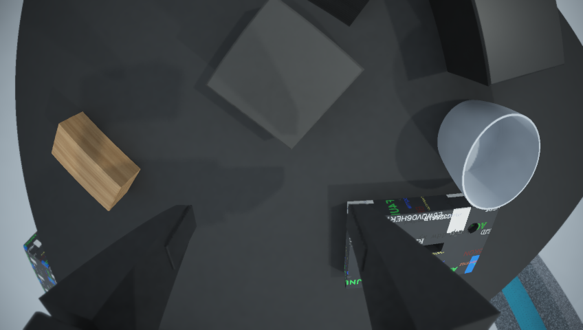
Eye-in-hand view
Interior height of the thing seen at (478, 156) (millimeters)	38 mm
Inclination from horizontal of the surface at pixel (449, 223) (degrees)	0°
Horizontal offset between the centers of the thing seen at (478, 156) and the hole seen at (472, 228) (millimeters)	65 mm
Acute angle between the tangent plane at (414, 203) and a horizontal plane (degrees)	90°
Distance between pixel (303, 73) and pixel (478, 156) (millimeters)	131 mm
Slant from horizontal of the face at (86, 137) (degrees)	90°
